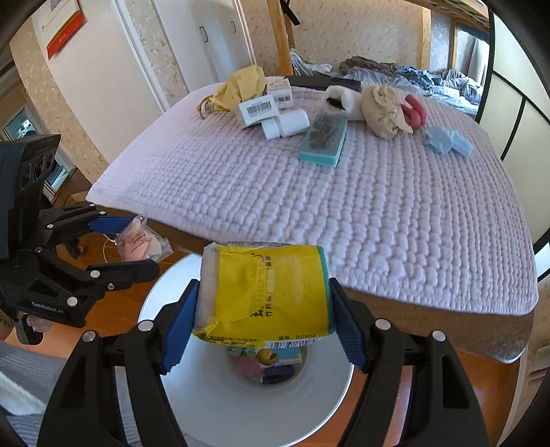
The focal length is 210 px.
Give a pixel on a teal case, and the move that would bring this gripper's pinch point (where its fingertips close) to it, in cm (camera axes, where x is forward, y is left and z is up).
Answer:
(323, 141), offset (7.0, -6.0, 13.0)

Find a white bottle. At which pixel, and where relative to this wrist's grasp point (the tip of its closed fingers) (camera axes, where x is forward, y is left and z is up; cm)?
[285,124], offset (9.2, -2.4, 16.1)

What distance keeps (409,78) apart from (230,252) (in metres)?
2.018

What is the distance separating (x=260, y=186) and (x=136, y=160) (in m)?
0.249

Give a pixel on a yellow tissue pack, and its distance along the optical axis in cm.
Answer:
(265,296), 9.7 cm

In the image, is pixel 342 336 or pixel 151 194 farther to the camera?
pixel 151 194

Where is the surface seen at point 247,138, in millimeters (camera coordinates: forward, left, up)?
(252, 21, 120)

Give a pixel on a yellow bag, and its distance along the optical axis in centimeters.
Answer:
(241, 86), 23.8 centimeters

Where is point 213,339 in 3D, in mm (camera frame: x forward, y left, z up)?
(90, 24, -51)

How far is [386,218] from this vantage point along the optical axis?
0.154 m

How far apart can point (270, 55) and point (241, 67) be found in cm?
63.0

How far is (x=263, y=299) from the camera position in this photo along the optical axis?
0.316ft

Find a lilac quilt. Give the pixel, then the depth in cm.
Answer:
(309, 193), 18.5 cm

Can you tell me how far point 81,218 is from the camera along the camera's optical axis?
145 millimetres

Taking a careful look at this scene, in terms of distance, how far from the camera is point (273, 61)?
73.62 inches

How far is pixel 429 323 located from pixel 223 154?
0.879 ft

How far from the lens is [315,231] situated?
162 millimetres

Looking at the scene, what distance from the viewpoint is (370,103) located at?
19.2 centimetres

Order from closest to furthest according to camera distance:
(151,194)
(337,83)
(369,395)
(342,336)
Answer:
(369,395) < (342,336) < (151,194) < (337,83)

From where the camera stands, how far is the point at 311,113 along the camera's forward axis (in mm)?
267

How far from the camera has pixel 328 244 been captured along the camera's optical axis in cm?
15.4

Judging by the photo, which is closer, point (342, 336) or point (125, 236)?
point (342, 336)

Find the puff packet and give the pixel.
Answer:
[141,242]
